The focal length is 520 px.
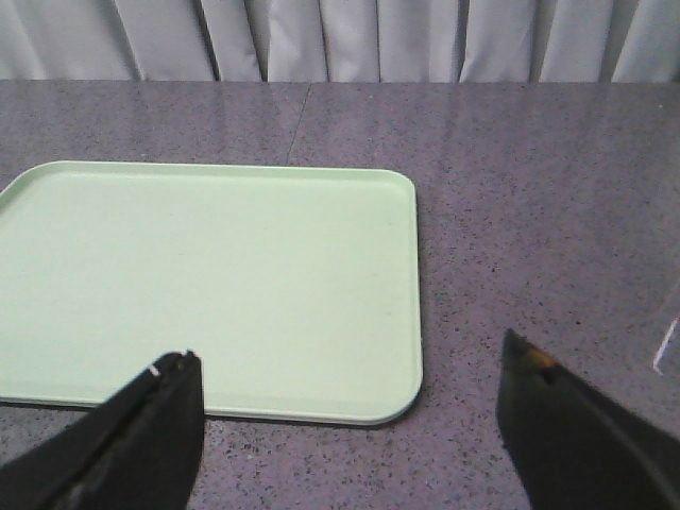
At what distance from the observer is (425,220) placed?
0.455m

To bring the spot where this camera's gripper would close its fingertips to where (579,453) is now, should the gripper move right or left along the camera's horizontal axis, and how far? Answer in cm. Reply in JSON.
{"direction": "right", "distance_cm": 3.4}

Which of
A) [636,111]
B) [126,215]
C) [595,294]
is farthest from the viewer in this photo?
[636,111]

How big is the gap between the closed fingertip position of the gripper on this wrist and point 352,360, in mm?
226

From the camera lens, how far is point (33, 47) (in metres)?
0.709

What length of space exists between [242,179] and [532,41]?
1.333 feet

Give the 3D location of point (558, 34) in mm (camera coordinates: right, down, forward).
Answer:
(268, -251, 637)

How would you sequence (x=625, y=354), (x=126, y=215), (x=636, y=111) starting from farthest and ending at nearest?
(x=636, y=111) > (x=126, y=215) > (x=625, y=354)

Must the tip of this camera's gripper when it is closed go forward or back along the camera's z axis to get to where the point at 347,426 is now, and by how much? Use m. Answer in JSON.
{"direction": "forward", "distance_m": 0.188}

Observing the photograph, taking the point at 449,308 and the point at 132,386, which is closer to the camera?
the point at 132,386

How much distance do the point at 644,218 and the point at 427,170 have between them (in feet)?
0.629

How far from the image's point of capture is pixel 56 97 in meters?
0.678

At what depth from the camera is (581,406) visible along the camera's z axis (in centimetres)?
8.4

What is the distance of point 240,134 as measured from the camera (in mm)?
588

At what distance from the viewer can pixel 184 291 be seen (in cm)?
39.0

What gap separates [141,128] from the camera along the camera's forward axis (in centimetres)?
60.4

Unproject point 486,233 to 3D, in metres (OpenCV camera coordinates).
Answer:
(0.125, -0.008, 0.439)

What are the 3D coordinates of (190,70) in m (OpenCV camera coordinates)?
(-0.196, -0.231, 0.708)

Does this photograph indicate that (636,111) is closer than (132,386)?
No

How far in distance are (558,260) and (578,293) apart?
0.036 metres

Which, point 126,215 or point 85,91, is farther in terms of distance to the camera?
point 85,91

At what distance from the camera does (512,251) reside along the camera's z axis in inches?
16.52

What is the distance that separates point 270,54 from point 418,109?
0.707ft

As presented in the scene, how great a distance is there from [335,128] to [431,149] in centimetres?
11.5

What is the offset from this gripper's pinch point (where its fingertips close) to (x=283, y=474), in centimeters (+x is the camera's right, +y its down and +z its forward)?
(-3.2, 9.3, 16.8)

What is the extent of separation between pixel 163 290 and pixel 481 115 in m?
0.411

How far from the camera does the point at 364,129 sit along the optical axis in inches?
23.23
